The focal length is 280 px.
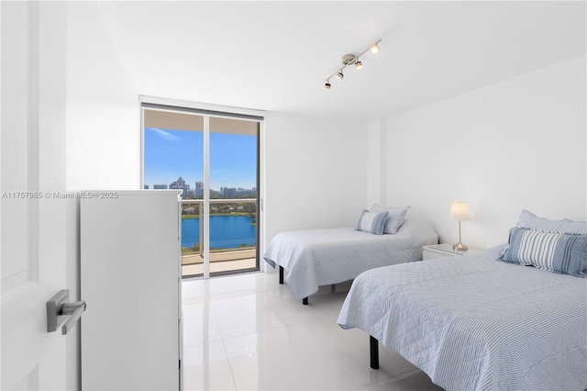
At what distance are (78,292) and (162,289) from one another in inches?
16.5

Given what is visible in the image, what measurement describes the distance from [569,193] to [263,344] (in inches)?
127

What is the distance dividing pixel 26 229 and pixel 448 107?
4450 mm

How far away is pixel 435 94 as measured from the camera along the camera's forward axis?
3.70 m

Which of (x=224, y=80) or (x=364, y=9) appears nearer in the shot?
(x=364, y=9)

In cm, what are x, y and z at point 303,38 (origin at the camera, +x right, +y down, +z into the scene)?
(8, -132, 235)

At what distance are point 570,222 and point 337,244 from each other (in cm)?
215

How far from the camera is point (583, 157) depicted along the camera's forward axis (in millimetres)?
2623

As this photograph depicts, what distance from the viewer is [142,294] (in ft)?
5.25

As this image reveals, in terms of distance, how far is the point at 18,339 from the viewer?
56cm

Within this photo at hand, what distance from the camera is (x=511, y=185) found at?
3.18m

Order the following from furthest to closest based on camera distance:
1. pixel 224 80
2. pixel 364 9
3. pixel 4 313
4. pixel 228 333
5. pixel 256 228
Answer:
pixel 256 228 > pixel 224 80 > pixel 228 333 > pixel 364 9 > pixel 4 313

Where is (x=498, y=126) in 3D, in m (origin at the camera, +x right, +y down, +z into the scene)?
(2.42, -0.82, 3.30)

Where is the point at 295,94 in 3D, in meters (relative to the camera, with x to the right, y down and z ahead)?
(0.03, -1.34, 3.73)

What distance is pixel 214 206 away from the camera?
4.57m

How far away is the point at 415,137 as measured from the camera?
439 centimetres

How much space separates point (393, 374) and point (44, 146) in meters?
2.38

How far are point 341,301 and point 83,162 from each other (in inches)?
115

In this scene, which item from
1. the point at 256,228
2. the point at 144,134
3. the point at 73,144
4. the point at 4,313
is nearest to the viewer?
the point at 4,313

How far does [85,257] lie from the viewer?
1519mm

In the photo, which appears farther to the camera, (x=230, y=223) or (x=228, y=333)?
(x=230, y=223)

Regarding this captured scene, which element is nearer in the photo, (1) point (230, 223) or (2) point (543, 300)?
(2) point (543, 300)

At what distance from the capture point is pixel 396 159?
4.76m
